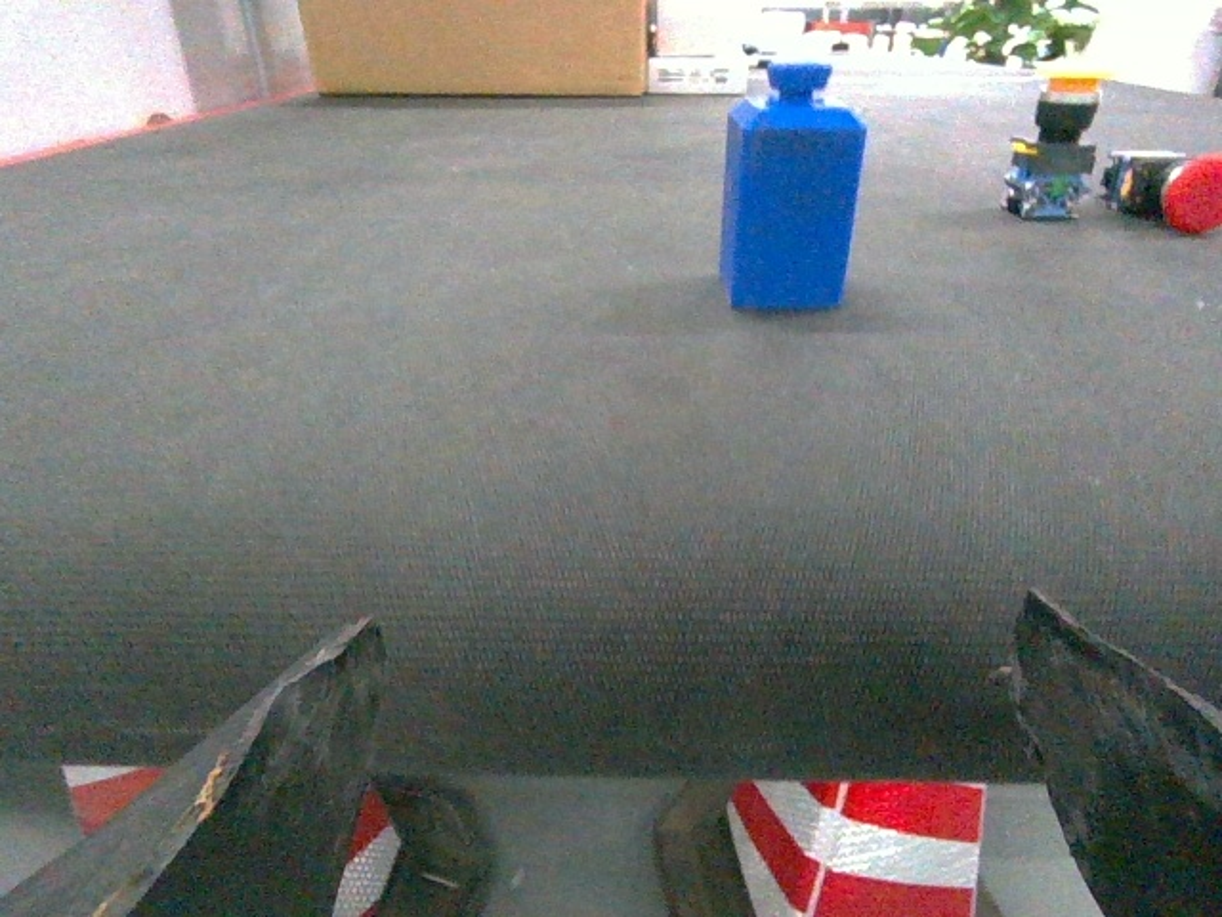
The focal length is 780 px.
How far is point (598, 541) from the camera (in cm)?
19.7
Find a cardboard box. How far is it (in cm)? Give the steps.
Pixel: (673, 75)
Edges: (650, 75), (747, 75)
Apparent size = 747 − 650 = 97 px
True size ≈ 13.5 cm
Depth = focal length × true size ÷ apparent size = 780 × 13.5 ÷ 97 = 108.6 cm
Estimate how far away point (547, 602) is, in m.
0.191
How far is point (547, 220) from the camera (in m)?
0.451
